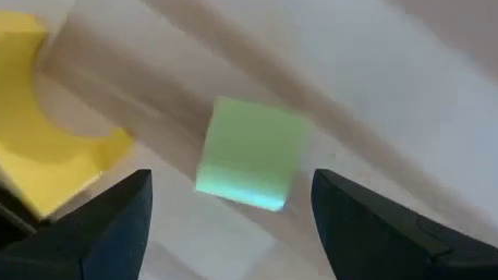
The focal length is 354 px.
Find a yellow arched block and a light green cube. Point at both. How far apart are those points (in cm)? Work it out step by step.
Yellow arched block: at (19, 109), depth ≈ 12.8 cm
Light green cube: at (251, 154), depth ≈ 11.5 cm
Gap across the image ≈ 8.4 cm
Depth gap = 12.8 − 11.5 = 1.3 cm
Straight-line distance = √(gap across the image² + depth gap²) = √(8.4² + 1.3²) = 8.5 cm
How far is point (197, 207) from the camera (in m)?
0.135
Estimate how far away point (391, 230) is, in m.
0.069
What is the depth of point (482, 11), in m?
0.109
